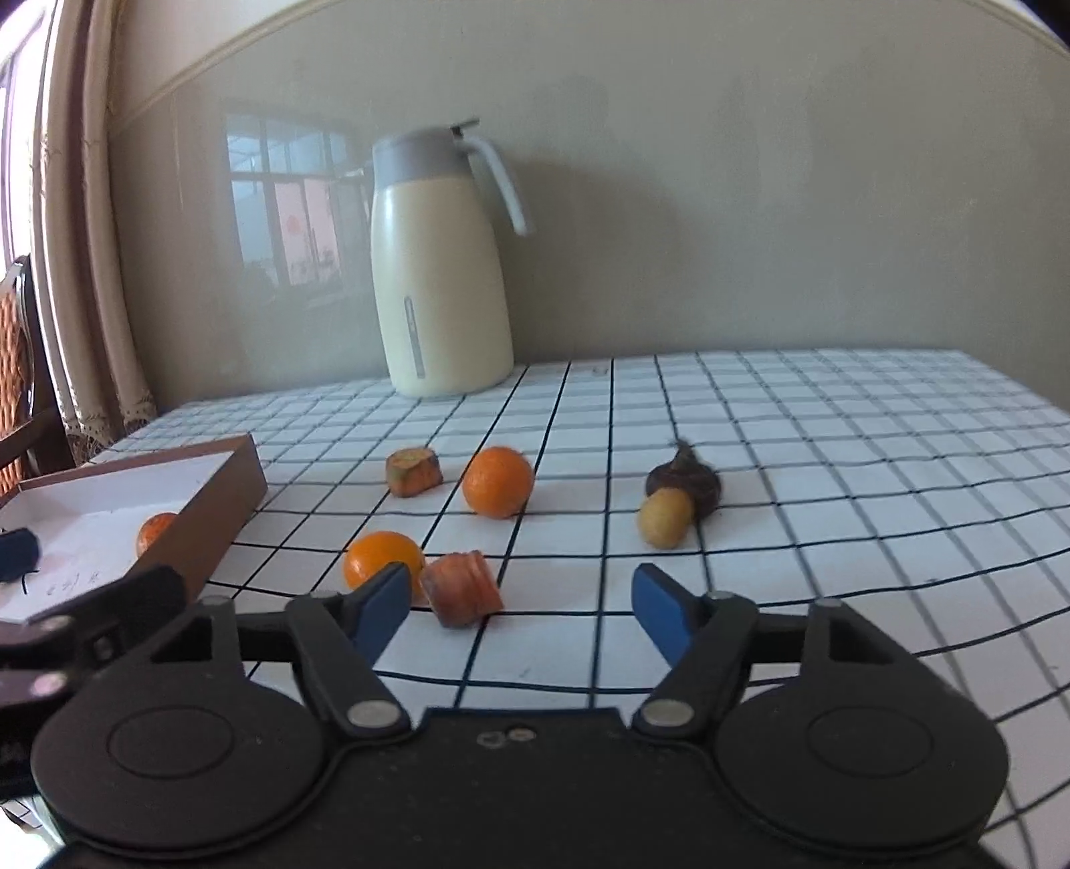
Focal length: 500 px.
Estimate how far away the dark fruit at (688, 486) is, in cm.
25.0
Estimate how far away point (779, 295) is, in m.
0.482
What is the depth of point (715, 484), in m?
0.236
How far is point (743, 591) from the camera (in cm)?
18.6
